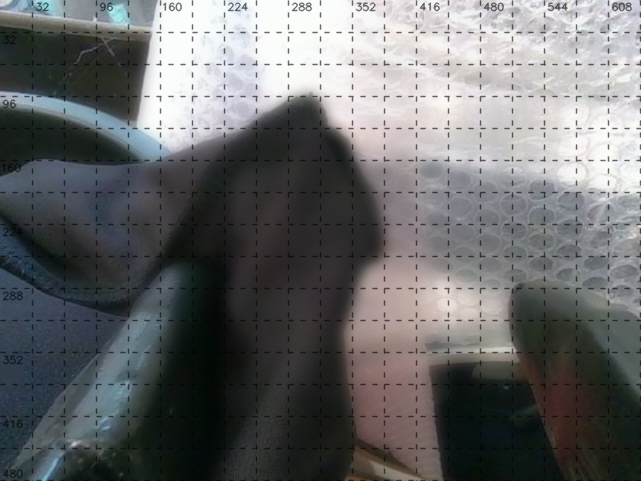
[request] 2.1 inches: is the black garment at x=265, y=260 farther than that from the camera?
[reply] yes
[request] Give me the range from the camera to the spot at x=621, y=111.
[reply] ~5.1 inches
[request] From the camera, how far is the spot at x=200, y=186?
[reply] ~3.5 inches
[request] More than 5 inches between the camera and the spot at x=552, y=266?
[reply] yes
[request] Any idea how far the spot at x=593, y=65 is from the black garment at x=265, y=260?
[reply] ~4.2 inches
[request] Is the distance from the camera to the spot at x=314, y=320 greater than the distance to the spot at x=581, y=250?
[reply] no
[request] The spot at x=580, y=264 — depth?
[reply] ~6.3 inches
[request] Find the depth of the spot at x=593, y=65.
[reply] ~4.9 inches
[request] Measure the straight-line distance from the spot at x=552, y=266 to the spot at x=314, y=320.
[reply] ~4.5 inches
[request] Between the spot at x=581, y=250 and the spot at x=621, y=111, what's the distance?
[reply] ~1.9 inches
